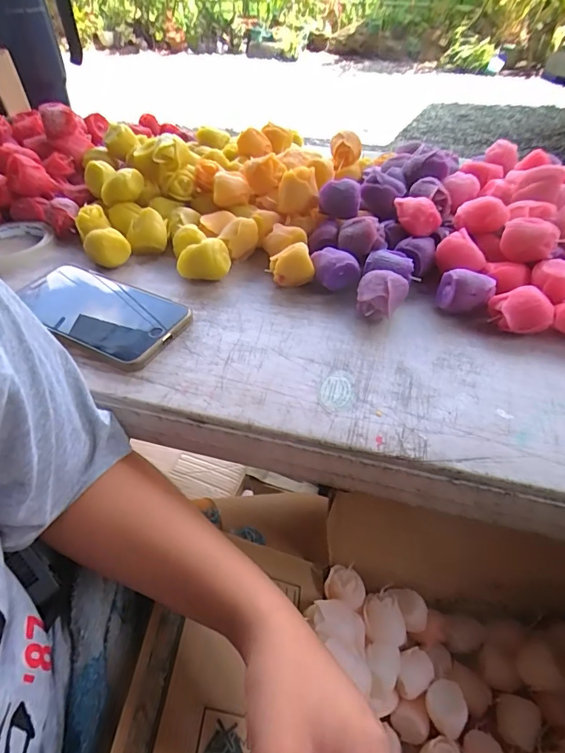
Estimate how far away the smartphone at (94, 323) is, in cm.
38.6
